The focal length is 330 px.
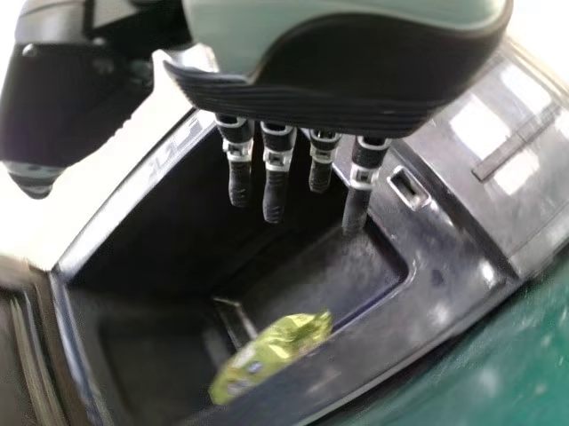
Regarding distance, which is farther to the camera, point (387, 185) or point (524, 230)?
point (387, 185)

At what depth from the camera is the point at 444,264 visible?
6.31 inches

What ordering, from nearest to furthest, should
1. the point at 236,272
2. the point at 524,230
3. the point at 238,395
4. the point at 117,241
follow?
the point at 524,230 → the point at 238,395 → the point at 117,241 → the point at 236,272

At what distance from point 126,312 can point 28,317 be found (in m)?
0.124

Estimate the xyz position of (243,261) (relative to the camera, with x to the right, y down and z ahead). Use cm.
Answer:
(-7.3, 9.6, 43.8)

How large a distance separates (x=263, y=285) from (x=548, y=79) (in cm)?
47.4

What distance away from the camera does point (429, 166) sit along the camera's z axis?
152 mm

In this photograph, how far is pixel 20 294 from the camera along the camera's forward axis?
24.7 centimetres

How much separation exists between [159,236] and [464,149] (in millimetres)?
283

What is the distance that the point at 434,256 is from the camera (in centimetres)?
16.4

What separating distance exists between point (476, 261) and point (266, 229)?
28.8 cm

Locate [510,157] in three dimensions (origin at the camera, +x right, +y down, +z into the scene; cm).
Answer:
(10.2, -1.6, 13.4)

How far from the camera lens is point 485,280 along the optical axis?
14.7cm

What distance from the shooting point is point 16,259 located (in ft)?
0.865

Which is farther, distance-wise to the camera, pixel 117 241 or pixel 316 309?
pixel 316 309

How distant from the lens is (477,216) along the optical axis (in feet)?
0.444

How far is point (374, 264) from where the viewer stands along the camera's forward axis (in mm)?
448
